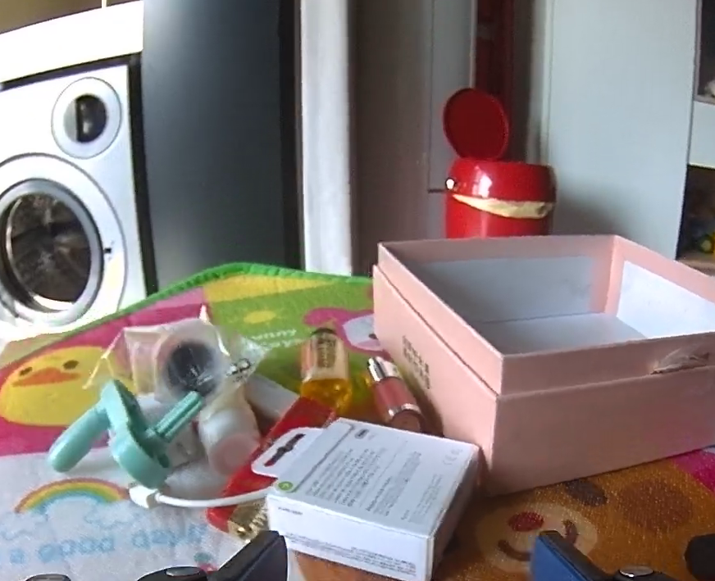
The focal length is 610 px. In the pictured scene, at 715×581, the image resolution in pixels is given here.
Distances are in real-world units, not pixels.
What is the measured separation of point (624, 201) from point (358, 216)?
2.593ft

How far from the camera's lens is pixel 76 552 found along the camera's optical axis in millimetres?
220

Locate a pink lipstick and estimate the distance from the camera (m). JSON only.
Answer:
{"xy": [397, 389], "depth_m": 0.319}

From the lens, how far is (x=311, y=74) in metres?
1.215

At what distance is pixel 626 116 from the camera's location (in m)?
1.585

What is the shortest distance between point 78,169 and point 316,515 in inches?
51.21

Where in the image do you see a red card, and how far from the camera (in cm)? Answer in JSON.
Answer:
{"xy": [305, 415], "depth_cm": 28.7}

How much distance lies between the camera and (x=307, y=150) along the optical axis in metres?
1.267

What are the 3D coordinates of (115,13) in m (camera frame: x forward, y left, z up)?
(1.215, 0.548, 0.643)

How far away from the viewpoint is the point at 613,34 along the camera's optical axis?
151.8 cm

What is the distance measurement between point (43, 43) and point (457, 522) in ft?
4.795

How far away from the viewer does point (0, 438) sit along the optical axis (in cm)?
30.3

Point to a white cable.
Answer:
(183, 499)

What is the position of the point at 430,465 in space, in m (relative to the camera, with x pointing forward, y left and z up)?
(0.243, -0.030, -0.071)

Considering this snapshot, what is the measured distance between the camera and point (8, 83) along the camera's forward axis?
1.269 meters

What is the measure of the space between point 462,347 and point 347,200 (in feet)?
3.421

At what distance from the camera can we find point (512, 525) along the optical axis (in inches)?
9.36

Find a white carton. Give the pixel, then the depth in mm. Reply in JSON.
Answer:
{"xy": [374, 499], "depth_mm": 221}

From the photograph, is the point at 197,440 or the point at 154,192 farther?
the point at 154,192

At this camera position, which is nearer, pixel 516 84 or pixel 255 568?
pixel 255 568

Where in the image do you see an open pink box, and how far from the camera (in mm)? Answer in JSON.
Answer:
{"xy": [643, 376], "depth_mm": 263}

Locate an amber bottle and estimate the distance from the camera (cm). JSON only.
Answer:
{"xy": [325, 366], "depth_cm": 33.5}

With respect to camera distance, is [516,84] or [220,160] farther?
[516,84]
